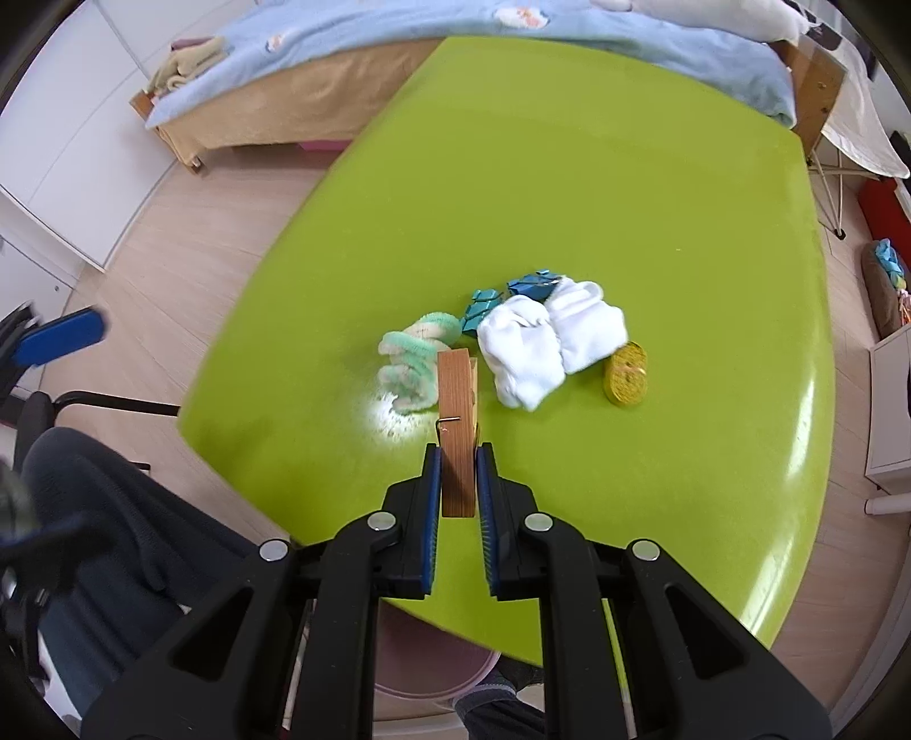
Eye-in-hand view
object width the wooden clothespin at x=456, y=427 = 1.4 cm.
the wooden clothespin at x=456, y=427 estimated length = 6.1 cm.
